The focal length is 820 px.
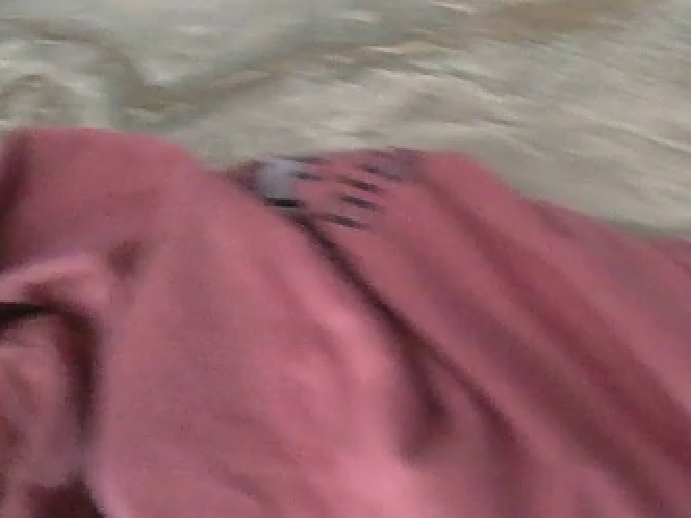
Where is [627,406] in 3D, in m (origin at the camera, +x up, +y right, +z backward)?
(-0.037, 0.071, -0.196)

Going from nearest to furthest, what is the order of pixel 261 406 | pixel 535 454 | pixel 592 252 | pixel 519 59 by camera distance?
pixel 535 454 → pixel 592 252 → pixel 261 406 → pixel 519 59

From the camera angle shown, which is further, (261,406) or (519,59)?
(519,59)

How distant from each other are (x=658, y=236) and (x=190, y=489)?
0.154m

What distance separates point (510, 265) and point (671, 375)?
0.053 m

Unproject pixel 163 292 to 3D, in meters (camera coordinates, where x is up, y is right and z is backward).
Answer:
(-0.010, -0.050, -0.237)

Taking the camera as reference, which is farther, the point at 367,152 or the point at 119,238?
the point at 367,152

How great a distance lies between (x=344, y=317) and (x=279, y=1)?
14.1cm

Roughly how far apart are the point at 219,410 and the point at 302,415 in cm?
2.4

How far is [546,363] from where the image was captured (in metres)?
0.206

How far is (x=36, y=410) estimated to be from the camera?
0.244 m

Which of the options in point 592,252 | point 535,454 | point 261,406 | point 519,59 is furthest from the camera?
point 519,59

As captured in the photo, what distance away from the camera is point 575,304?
8.17 inches

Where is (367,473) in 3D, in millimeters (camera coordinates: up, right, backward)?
(-56, 6, -211)

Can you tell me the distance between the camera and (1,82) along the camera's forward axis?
0.377m

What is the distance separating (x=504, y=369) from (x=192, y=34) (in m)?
0.194

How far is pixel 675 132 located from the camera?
23.0cm

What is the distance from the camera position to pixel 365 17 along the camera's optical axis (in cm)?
29.2

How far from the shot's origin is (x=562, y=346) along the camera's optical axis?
206 millimetres

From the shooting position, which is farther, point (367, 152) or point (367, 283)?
point (367, 152)

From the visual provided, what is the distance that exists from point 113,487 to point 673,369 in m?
0.158

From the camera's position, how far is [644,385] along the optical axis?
0.641ft

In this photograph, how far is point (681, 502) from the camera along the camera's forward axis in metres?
0.184
